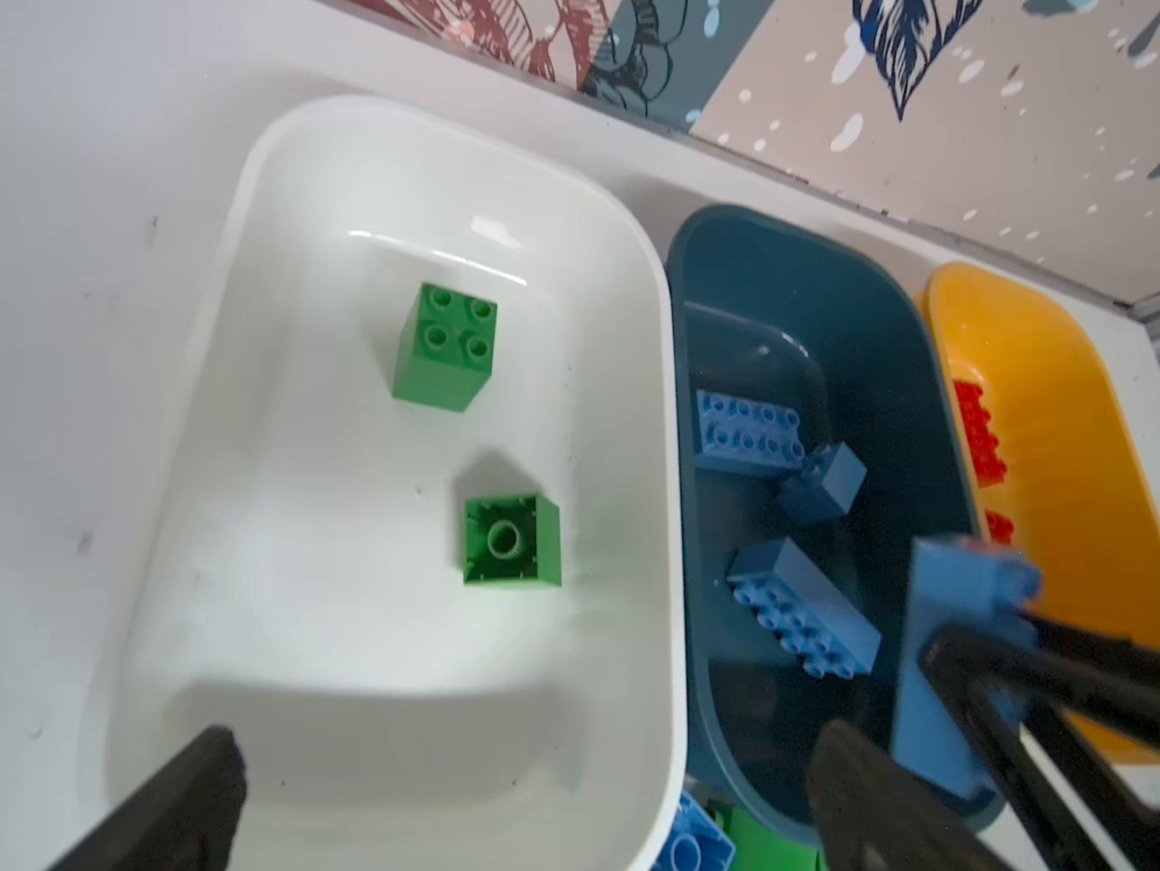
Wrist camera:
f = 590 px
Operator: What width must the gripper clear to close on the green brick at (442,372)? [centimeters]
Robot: Approximately 3.5 cm
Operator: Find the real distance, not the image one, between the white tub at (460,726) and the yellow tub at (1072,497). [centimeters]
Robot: Approximately 40.6 cm
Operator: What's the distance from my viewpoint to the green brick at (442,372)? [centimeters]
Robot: Approximately 22.9 cm
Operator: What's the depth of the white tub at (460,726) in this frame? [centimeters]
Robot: Approximately 22.1 cm
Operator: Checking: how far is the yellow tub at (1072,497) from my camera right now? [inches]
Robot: Approximately 14.7 in
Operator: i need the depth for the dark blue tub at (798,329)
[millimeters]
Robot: Approximately 347 mm
